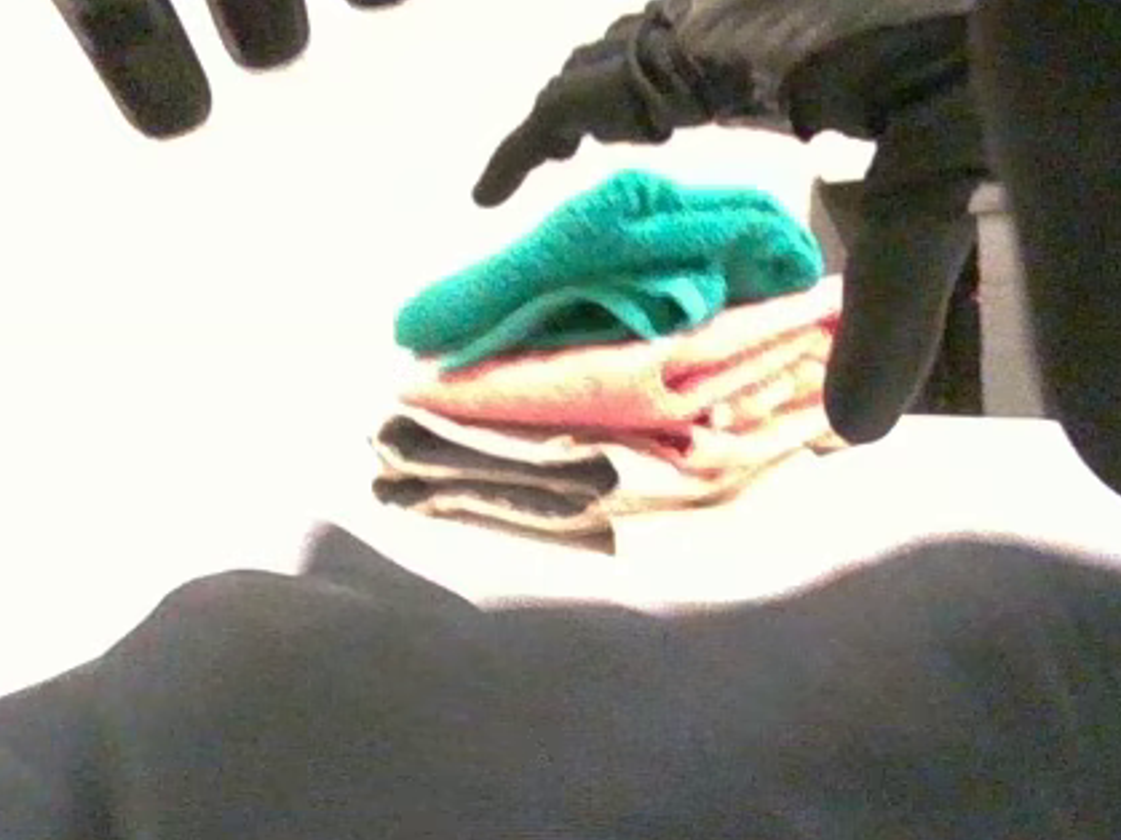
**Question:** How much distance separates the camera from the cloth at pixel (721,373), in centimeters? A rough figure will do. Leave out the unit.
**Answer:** 51

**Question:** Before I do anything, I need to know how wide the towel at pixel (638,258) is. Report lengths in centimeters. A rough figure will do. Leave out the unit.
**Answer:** 7

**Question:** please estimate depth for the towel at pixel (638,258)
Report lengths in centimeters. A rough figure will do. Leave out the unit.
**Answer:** 49

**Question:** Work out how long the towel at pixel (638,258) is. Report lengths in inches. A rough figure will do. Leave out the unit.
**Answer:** 9

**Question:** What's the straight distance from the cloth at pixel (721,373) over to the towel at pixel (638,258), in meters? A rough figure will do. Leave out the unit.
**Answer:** 0.07

